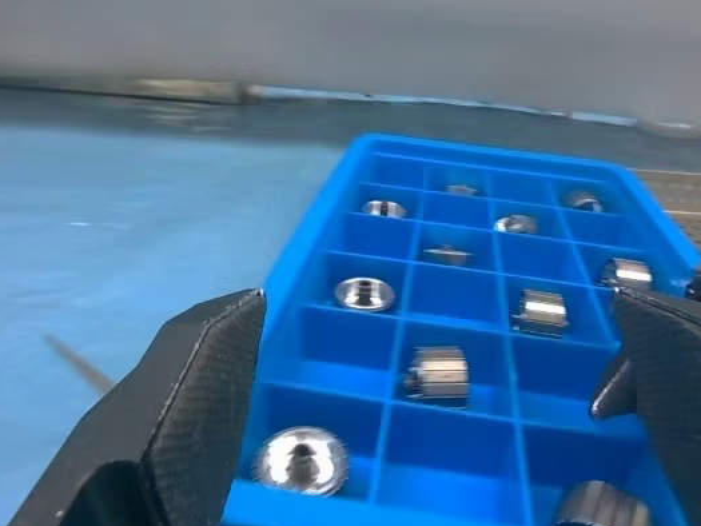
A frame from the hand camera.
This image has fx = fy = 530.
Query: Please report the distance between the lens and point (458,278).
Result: That's 0.299 m.
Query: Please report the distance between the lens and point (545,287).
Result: That's 0.294 m.
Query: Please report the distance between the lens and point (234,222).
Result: That's 0.411 m.
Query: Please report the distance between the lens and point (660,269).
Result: That's 0.316 m.
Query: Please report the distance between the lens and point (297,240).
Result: That's 0.284 m.
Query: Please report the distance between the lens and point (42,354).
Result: That's 0.269 m.
